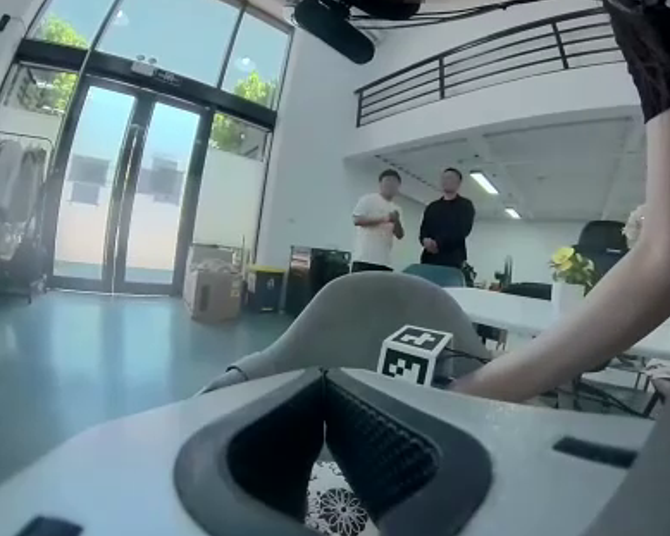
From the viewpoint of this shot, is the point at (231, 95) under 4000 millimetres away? yes
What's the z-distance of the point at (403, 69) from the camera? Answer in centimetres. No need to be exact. approx. 309 centimetres
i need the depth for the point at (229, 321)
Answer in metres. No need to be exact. approx. 2.43 metres
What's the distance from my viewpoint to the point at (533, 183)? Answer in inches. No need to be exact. approx. 156 inches
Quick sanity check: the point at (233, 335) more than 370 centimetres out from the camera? no
